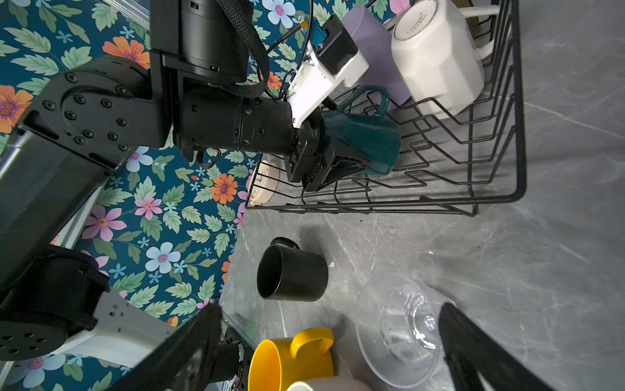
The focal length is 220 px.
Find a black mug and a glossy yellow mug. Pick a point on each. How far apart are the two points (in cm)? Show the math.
Black mug: at (291, 277), depth ≈ 34.1 cm
Glossy yellow mug: at (287, 360), depth ≈ 27.5 cm
Difference in the image plane ≈ 7.2 cm
Depth difference = 34.1 − 27.5 = 6.6 cm
Straight-line distance = √(difference in the image plane² + depth difference²) = √(7.2² + 6.6²) = 9.8 cm
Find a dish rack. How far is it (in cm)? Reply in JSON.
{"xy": [461, 167], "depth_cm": 28.3}
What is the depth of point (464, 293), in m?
0.239
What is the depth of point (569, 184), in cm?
20.5
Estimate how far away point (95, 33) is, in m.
0.611
